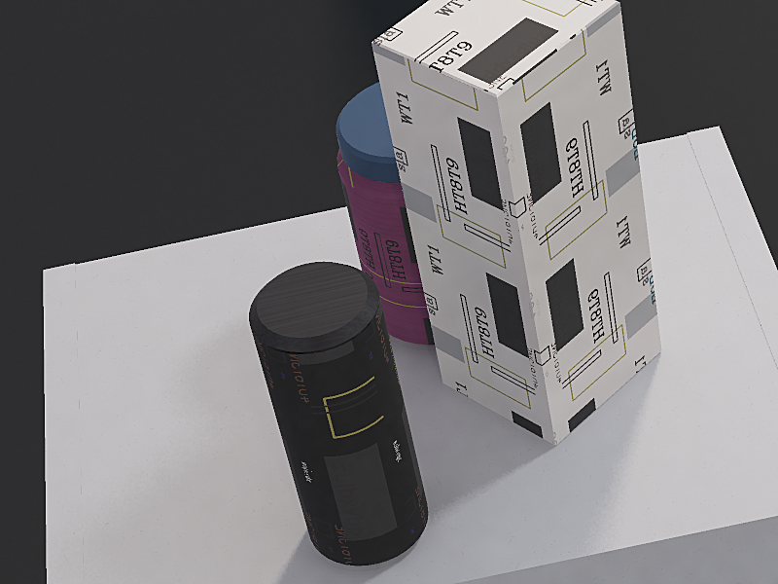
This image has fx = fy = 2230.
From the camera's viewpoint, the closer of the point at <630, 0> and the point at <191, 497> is the point at <191, 497>.
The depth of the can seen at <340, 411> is 89 cm.
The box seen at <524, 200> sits 90 cm from the camera.
